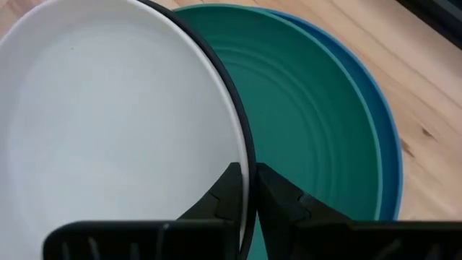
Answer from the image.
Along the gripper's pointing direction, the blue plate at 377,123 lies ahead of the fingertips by 6.9 cm.
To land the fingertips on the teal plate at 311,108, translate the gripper 5.7 cm right, 0.6 cm up and 9.0 cm forward.
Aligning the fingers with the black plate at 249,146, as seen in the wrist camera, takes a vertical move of 1.0 cm up.
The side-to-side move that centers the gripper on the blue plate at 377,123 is 10.0 cm right.
